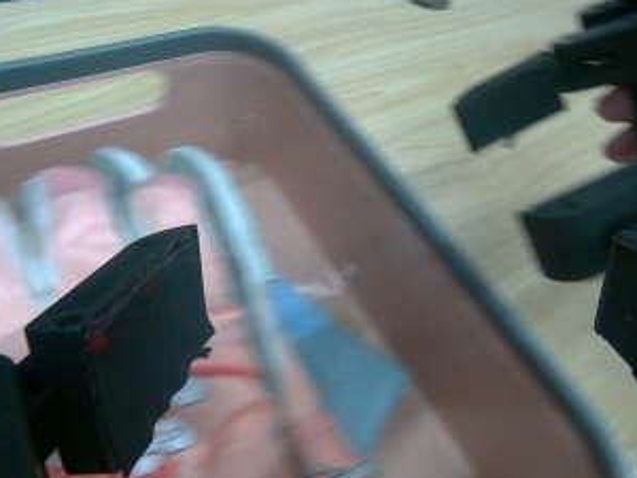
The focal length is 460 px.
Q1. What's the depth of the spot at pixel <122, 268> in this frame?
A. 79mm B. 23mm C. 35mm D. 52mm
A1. A

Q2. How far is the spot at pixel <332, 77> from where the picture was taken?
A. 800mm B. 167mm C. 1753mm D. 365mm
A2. D

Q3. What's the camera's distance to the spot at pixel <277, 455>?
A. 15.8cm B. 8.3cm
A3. A

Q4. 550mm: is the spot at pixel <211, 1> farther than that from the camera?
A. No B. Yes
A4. A

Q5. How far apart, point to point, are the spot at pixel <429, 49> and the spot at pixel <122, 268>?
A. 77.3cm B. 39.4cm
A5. B

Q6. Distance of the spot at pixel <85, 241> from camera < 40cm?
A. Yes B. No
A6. A

